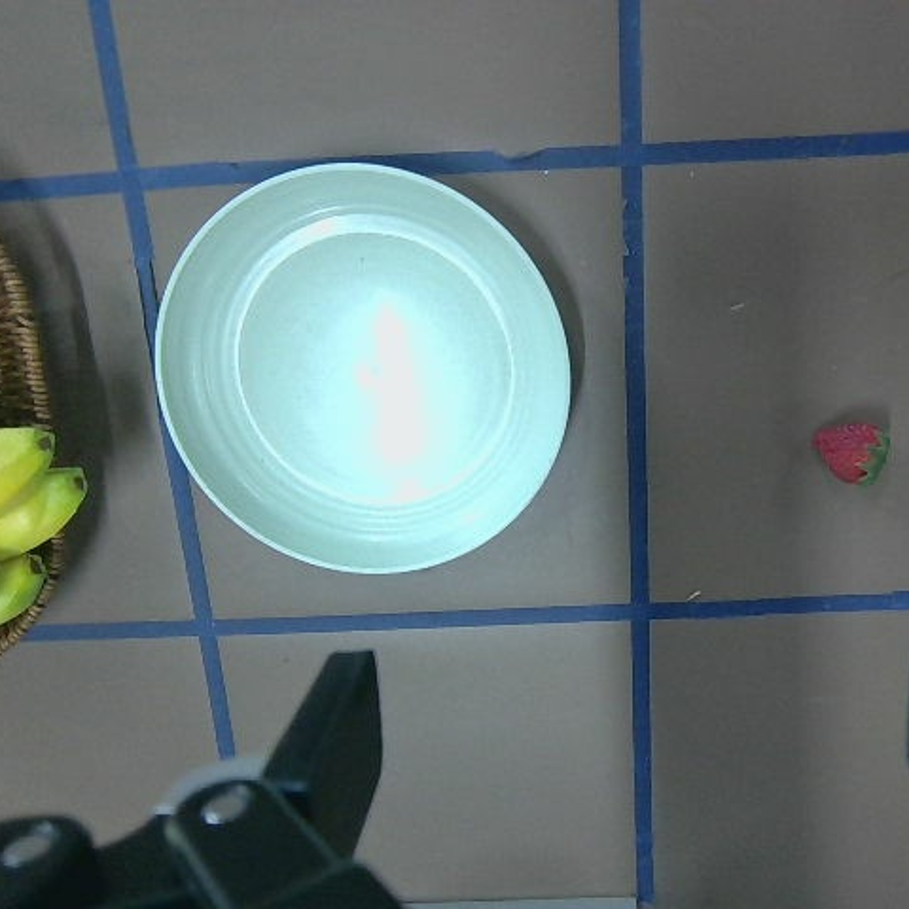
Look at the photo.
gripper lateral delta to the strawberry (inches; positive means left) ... -4.5
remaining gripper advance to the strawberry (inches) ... 10.9
